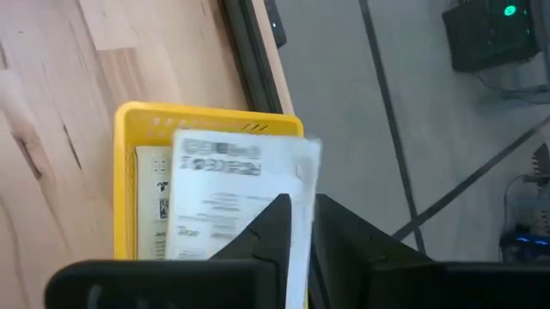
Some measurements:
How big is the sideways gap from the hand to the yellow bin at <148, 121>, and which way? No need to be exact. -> From here, 0.08 meters to the left.
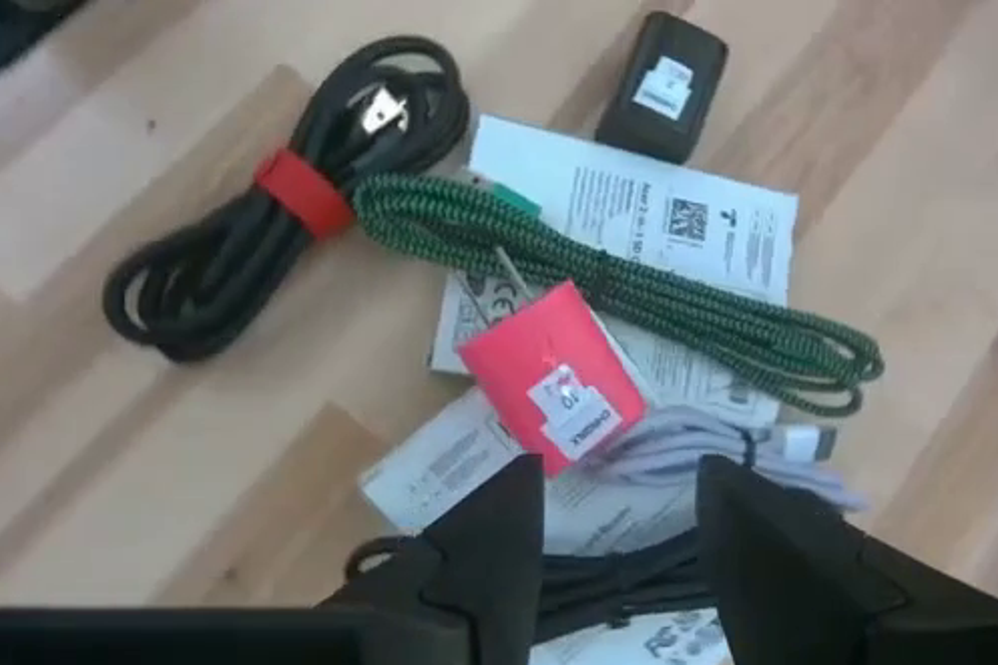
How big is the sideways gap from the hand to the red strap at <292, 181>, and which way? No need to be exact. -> From here, 0.09 meters to the left.
